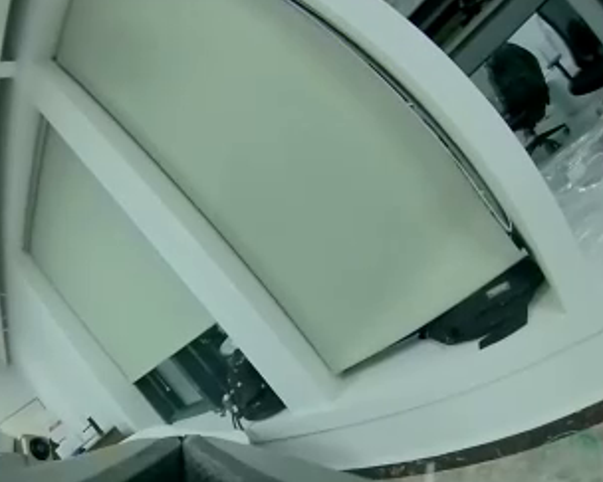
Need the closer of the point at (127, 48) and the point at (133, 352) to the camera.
point at (127, 48)
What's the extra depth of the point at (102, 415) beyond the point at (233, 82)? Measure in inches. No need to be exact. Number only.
36
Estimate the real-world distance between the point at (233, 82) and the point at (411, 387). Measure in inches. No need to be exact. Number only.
41
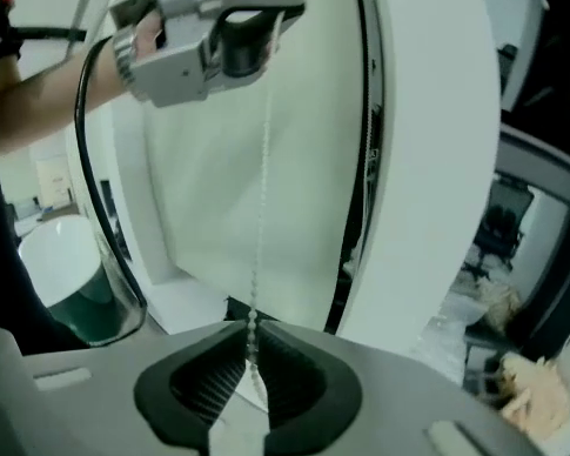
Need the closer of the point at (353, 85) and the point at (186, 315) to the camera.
point at (353, 85)
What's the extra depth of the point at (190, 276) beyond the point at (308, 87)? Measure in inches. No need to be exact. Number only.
17
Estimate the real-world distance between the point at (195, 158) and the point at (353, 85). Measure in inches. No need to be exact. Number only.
16
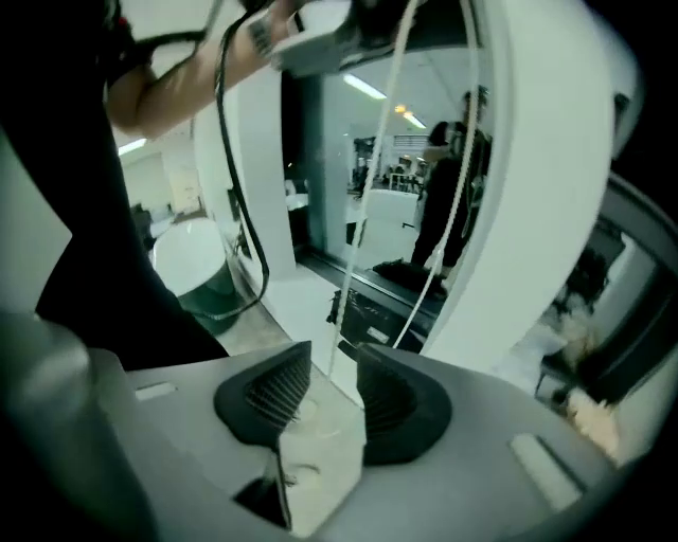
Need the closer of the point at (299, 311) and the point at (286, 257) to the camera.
point at (299, 311)
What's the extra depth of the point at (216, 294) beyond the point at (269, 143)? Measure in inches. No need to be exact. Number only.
18
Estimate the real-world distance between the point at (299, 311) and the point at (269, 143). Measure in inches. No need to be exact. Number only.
28
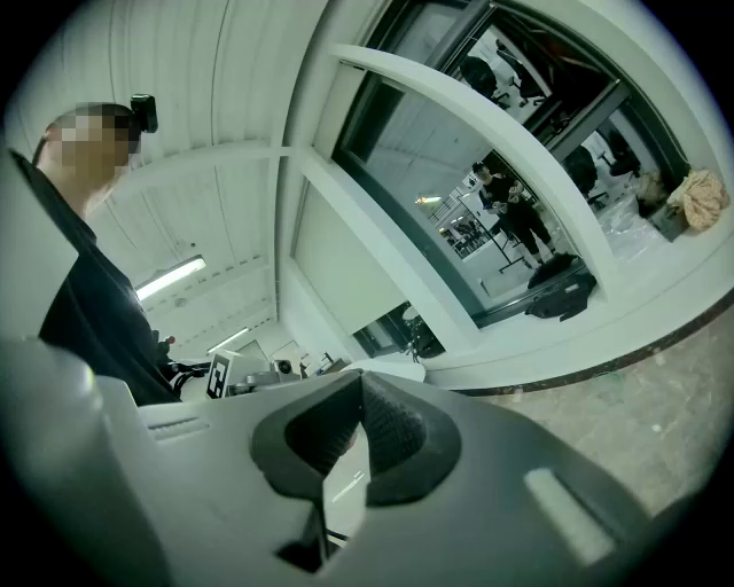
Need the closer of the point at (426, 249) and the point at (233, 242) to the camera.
point at (426, 249)
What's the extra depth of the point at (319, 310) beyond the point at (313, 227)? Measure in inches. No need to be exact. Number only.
20
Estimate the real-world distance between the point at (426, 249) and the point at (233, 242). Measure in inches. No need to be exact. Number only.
87
